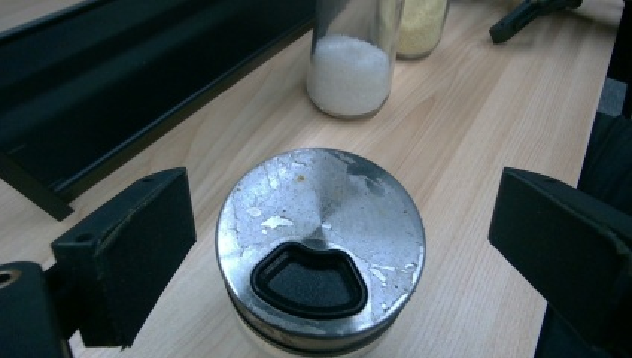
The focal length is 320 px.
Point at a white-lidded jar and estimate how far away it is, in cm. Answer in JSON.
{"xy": [356, 26], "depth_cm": 21.2}
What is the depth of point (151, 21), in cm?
31.3
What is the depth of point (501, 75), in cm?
31.0
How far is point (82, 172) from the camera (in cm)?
20.3
